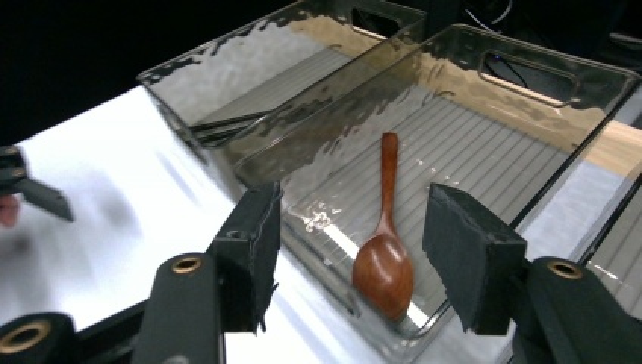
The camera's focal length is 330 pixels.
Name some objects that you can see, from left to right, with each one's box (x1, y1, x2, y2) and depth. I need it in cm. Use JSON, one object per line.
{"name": "clear plastic bin", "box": [138, 0, 425, 159], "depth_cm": 39.0}
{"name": "clear plastic bin", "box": [218, 26, 639, 362], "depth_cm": 32.9}
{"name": "brown wooden spoon", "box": [353, 133, 413, 322], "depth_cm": 21.9}

